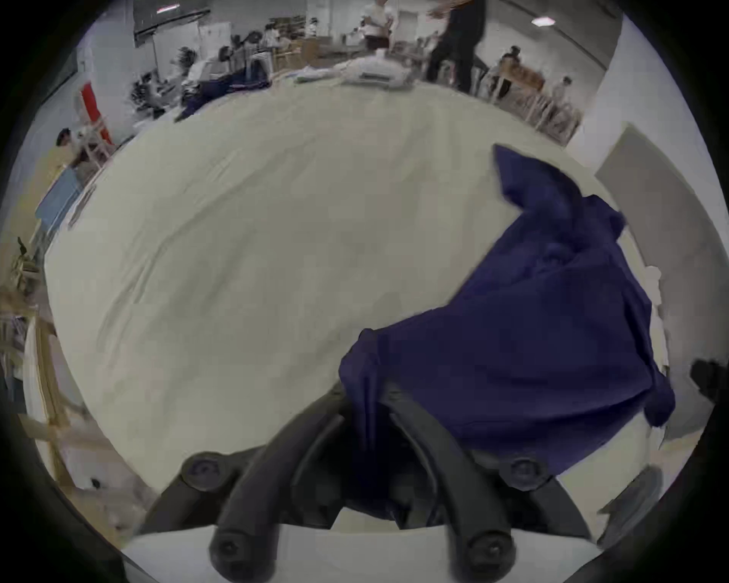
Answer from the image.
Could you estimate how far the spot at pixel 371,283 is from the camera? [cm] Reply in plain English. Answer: The depth of the spot at pixel 371,283 is 18.0 cm.
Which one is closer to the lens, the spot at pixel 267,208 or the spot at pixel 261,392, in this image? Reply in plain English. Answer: Out of the spot at pixel 267,208 and the spot at pixel 261,392, closest to the camera is the spot at pixel 261,392.
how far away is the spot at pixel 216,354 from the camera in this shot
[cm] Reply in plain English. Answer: The spot at pixel 216,354 sits 15.3 cm from the camera.
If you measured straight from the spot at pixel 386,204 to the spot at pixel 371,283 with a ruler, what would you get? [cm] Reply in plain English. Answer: Measured point to point, the spot at pixel 386,204 and the spot at pixel 371,283 are 9.5 cm apart.
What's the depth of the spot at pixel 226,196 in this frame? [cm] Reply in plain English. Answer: The image puts the spot at pixel 226,196 at a depth of 23.2 cm.
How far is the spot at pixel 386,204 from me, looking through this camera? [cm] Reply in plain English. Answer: The camera sees the spot at pixel 386,204 at a depth of 21.7 cm.
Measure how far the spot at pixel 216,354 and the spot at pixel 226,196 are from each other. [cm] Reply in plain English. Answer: A straight line from the spot at pixel 216,354 to the spot at pixel 226,196 would be 20.4 cm long.
